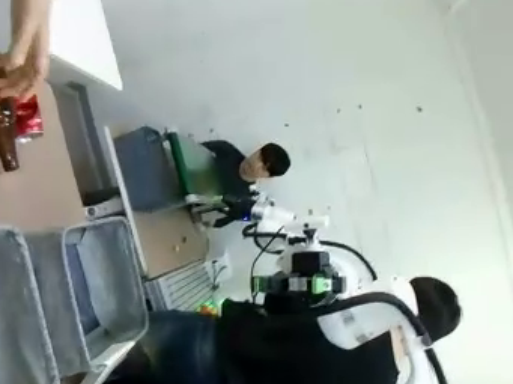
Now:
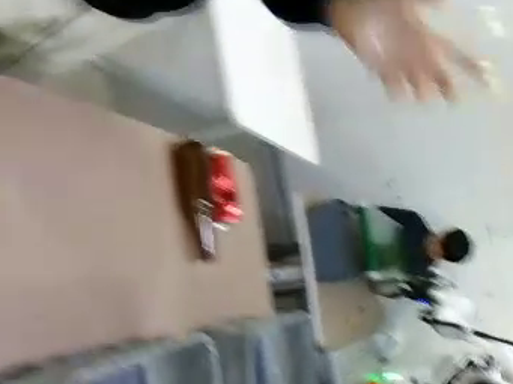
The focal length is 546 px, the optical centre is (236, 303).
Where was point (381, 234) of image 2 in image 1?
[195, 159]
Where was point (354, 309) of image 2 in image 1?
[176, 239]
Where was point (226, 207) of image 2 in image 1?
[28, 120]
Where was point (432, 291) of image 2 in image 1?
[252, 208]
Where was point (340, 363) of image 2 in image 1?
[168, 287]
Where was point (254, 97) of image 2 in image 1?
[53, 23]
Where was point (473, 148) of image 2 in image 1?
[280, 71]
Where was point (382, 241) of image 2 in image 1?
[197, 167]
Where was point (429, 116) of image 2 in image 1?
[235, 45]
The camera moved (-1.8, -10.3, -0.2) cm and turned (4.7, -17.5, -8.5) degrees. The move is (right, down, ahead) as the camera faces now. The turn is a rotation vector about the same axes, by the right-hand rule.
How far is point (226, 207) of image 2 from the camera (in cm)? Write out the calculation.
Same point in image 1: (28, 120)
Lens distortion: too large to triangulate
Depth ≈ 92.9 cm
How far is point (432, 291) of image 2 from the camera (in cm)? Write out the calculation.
Same point in image 1: (252, 208)
Lens distortion: too large to triangulate
Depth ≈ 206.3 cm
